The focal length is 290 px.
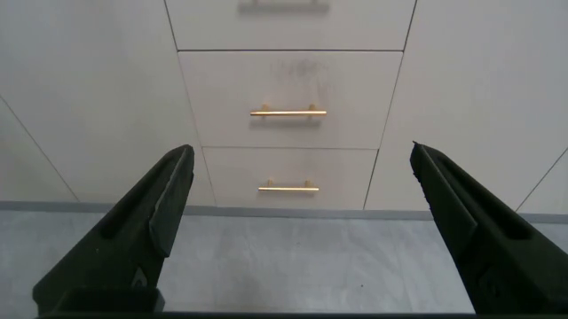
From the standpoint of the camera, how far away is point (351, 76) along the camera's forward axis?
54.3 centimetres

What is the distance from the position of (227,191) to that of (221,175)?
6.4 cm

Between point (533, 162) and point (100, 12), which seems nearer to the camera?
point (100, 12)

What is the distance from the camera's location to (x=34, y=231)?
3.037 ft

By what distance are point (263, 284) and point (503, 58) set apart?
0.730 m

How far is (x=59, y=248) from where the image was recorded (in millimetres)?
882

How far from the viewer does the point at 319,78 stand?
1.791ft

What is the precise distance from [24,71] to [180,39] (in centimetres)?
32.8

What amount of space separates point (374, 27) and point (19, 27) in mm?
607

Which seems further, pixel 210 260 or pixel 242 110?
pixel 210 260

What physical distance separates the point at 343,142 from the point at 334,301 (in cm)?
41.3

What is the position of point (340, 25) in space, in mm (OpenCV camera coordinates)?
(97, -226, 478)

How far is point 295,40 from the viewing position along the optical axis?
0.497 metres

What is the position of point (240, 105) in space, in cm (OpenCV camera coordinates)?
(-8.6, -11.2, 59.0)

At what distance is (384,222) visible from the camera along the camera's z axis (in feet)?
2.816

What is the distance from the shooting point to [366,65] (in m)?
0.526

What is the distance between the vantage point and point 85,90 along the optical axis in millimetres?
575

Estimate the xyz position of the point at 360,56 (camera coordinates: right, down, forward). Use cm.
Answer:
(14.1, -18.7, 51.5)

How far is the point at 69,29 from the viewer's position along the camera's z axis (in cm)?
48.9

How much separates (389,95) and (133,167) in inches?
24.82
